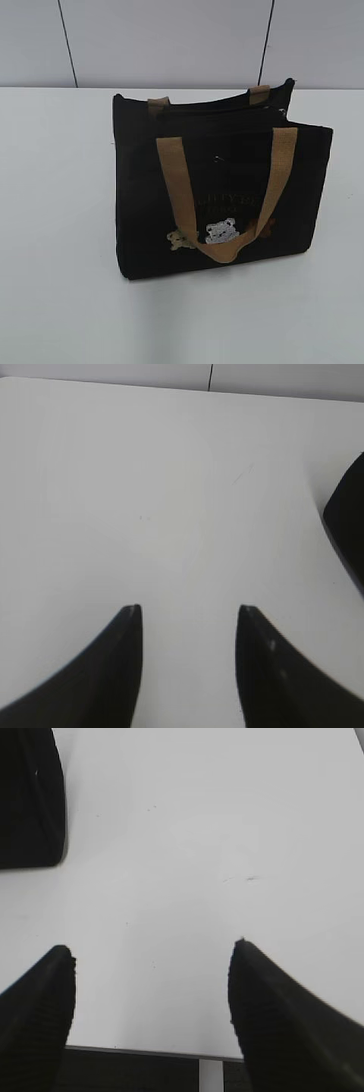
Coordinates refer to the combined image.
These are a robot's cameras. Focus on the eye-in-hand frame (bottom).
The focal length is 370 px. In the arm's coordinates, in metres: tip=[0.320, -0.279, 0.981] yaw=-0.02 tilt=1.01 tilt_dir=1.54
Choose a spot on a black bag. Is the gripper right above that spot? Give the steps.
Black bag: at (4, 804)
Going straight down, the gripper lands at: (142, 1072)
Error right in the picture ≈ -0.126 m
Error up in the picture ≈ 0.208 m
Picture right, in the arm's axes = (cos(yaw), sin(yaw)) = (cos(-0.02), sin(-0.02)) = (1.000, -0.020)
Picture up, in the arm's axes = (-sin(yaw), cos(yaw)) = (0.020, 1.000)
Move = error right × picture right + error up × picture up = -0.126 × (1.000, -0.020) + 0.208 × (0.020, 1.000) = (-0.122, 0.211) m
Target = tip + move = (0.320, -0.279) + (-0.122, 0.211) = (0.198, -0.068) m
Distance to move = √((-0.122)² + 0.211²) = 0.244 m
Lined up (within 0.02 m)? 0.244 ≥ 0.02, so no
